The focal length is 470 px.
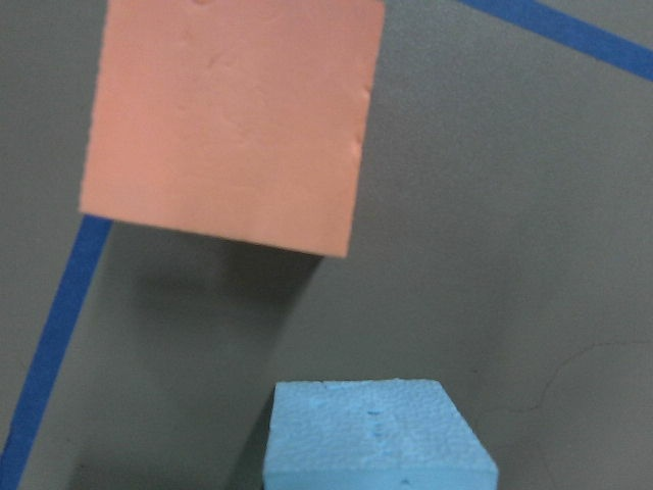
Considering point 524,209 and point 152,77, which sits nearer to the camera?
point 152,77

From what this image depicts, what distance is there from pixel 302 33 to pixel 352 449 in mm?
104

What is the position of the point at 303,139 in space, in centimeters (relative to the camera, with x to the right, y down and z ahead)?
(-0.5, -2.4, 11.0)

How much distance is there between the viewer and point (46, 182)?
162 millimetres

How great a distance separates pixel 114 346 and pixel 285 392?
63mm

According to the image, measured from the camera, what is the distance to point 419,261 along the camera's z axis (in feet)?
0.556

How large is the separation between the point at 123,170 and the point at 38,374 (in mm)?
103

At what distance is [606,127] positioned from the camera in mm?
168

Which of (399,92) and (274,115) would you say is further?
(399,92)

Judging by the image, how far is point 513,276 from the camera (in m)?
0.171

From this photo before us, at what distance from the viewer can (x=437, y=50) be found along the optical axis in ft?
0.538

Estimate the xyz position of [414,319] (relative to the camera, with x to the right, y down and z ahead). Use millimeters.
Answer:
(32, 27, 171)

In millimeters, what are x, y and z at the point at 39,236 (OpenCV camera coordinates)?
(-100, -2, 164)

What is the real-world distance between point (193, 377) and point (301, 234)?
0.088 metres

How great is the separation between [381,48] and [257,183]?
84 mm

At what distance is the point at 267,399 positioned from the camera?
0.171 meters

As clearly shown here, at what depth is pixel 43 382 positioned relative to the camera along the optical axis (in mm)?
168

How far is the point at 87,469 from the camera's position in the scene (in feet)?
0.560

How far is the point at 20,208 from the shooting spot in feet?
0.534

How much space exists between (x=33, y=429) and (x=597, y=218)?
218 millimetres
